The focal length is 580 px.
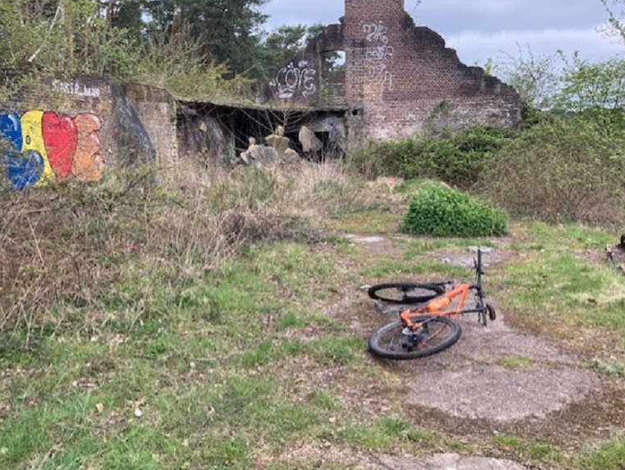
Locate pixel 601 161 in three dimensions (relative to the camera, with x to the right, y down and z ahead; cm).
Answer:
(622, -159, 1246)

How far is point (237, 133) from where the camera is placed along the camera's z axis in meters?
22.6

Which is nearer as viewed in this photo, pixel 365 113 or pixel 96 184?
pixel 96 184

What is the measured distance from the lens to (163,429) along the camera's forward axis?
149 inches

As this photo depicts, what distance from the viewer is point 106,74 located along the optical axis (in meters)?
17.0

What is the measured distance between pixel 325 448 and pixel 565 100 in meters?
10.2

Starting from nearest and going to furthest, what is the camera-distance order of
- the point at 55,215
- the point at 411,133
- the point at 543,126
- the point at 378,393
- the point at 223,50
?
the point at 378,393
the point at 55,215
the point at 543,126
the point at 411,133
the point at 223,50

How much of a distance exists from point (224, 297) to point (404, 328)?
6.69 feet

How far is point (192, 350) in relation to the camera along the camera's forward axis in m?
5.01

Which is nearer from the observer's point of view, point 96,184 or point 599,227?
point 96,184

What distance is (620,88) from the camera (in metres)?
9.32

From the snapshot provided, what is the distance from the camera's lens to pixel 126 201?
6.69 meters

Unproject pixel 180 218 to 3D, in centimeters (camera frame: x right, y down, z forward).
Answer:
(-165, -21, 731)

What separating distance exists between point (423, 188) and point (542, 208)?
395 centimetres

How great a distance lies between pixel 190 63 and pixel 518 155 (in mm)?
11362

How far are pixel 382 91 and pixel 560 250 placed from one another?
14.8 m

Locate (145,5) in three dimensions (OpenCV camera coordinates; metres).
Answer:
(-8.14, -11.20, 28.33)

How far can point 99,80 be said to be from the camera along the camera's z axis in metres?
11.9

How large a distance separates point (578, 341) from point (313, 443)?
3.14 metres

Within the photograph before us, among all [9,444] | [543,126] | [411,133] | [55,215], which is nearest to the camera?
[9,444]

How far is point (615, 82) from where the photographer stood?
941 centimetres

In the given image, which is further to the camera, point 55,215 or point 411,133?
point 411,133

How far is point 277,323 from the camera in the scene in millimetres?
5913
